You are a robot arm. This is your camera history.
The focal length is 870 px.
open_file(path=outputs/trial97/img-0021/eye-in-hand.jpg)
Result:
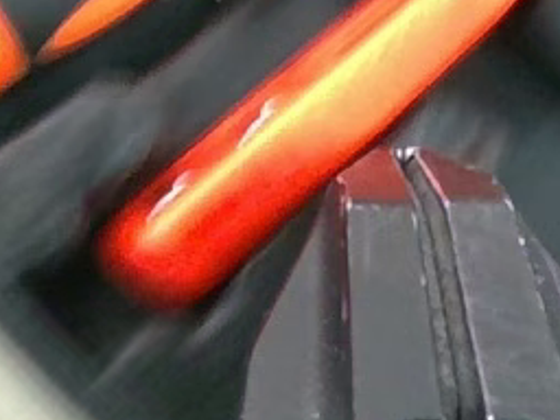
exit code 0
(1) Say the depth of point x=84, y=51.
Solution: About 4.4 inches
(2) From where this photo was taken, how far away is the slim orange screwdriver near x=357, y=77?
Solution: About 4.1 inches
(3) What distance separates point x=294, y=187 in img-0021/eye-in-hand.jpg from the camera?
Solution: About 4.0 inches
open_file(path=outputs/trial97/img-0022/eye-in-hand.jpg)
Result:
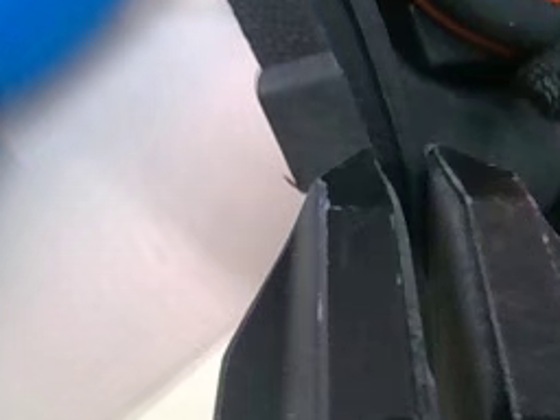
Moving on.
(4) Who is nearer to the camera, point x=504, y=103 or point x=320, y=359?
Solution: Point x=320, y=359
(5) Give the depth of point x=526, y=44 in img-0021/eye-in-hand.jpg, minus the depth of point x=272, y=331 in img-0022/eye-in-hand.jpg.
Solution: 2.2 inches
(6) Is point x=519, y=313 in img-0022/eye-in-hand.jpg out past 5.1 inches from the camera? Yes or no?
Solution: No
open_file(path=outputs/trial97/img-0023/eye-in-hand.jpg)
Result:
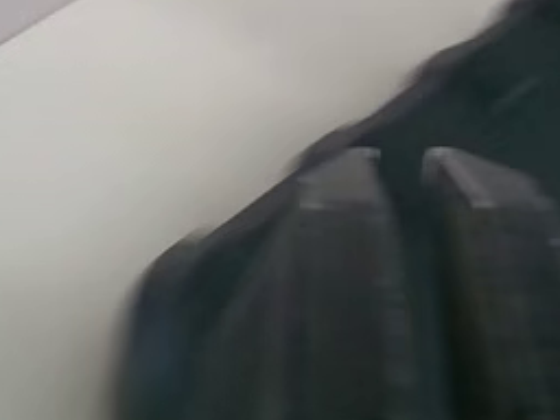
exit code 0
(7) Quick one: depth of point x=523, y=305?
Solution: About 2.7 inches
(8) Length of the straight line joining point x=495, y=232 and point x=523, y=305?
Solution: About 0.3 inches
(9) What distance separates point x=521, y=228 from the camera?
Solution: About 3.0 inches
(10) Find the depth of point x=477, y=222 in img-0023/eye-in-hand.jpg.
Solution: About 3.0 inches
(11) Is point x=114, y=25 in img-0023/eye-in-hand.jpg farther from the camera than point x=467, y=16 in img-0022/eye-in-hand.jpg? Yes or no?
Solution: Yes
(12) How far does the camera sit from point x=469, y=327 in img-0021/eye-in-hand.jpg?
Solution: About 2.5 inches
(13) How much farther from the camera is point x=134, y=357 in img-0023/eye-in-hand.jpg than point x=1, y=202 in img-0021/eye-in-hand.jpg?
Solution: 2.8 inches
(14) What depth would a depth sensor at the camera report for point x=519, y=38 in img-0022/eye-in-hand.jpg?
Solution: About 3.9 inches
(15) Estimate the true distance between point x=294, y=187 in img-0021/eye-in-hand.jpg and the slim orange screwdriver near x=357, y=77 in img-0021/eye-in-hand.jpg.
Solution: About 0.6 inches
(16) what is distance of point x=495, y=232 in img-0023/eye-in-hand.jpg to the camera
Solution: About 3.0 inches
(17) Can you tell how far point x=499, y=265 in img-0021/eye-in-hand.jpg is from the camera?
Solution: About 2.7 inches
